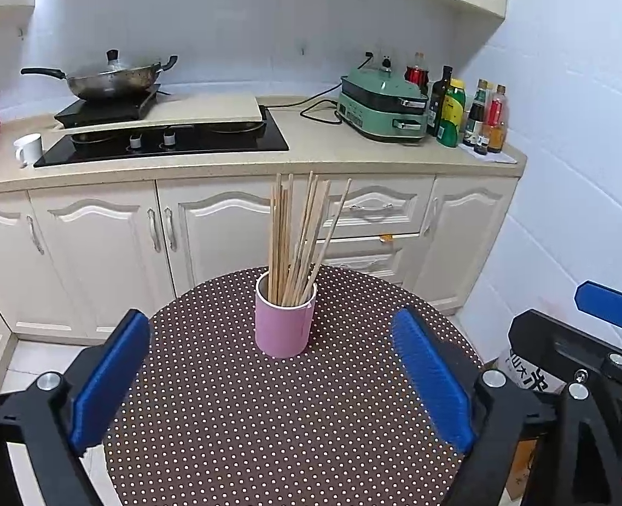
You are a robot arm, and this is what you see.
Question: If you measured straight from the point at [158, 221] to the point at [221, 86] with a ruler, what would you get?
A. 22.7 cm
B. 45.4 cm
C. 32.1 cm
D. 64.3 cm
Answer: D. 64.3 cm

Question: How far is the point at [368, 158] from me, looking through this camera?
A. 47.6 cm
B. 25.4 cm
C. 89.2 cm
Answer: C. 89.2 cm

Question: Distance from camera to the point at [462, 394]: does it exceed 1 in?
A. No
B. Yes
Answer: B. Yes

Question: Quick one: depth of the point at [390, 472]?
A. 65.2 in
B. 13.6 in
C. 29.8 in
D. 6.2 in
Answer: B. 13.6 in

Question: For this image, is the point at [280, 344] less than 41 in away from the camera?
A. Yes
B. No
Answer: A. Yes

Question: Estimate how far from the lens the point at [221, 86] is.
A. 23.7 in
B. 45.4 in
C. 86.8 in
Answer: B. 45.4 in

